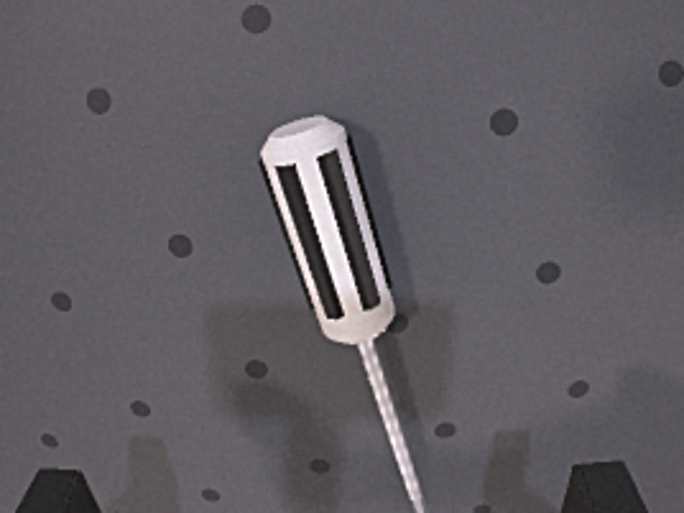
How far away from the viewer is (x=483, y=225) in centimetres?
14.9

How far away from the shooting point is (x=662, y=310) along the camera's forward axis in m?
0.156

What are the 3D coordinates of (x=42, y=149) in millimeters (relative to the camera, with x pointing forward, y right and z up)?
(144, -75, 28)

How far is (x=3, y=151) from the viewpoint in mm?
144

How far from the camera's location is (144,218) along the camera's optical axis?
0.499ft

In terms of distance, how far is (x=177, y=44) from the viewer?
0.433 ft

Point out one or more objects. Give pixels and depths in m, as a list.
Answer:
- screwdriver (338, 253): 0.133 m

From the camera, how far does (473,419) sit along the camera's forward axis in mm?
177

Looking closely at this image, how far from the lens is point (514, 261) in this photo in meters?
0.153

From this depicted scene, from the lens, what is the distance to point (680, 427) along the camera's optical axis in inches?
6.93
